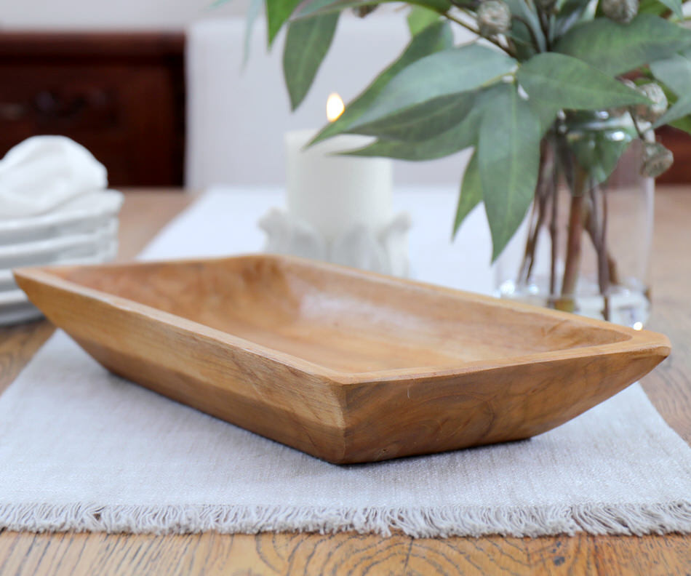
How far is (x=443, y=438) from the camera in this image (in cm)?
39

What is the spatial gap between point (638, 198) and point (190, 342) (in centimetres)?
34

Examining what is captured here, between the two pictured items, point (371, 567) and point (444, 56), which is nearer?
point (371, 567)

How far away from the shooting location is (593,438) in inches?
17.2

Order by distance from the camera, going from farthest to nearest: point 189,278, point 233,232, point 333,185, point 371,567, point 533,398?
point 233,232 > point 333,185 > point 189,278 > point 533,398 > point 371,567

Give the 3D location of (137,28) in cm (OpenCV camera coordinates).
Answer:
(-57, -72, 242)

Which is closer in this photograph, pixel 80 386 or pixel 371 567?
pixel 371 567

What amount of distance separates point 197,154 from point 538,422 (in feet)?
4.40

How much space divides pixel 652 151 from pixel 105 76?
2.05 meters

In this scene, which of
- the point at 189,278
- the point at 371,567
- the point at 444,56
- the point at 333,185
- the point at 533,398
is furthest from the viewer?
the point at 333,185

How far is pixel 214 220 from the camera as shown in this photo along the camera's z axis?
1103 mm

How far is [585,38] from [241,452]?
0.95ft

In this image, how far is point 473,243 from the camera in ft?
3.15

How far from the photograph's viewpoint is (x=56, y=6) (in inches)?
95.7

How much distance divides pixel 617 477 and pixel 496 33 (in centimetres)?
25

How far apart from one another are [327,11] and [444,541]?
0.32m

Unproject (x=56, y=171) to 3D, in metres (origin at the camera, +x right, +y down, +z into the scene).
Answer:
(-0.23, -0.09, 0.71)

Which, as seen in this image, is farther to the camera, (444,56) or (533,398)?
(444,56)

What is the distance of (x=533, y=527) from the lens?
13.5 inches

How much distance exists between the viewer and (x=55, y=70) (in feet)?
7.58

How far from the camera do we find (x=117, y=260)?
2.90 ft

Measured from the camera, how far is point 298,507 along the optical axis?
1.17 ft

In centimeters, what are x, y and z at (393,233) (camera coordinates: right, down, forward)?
(4, -5, 73)
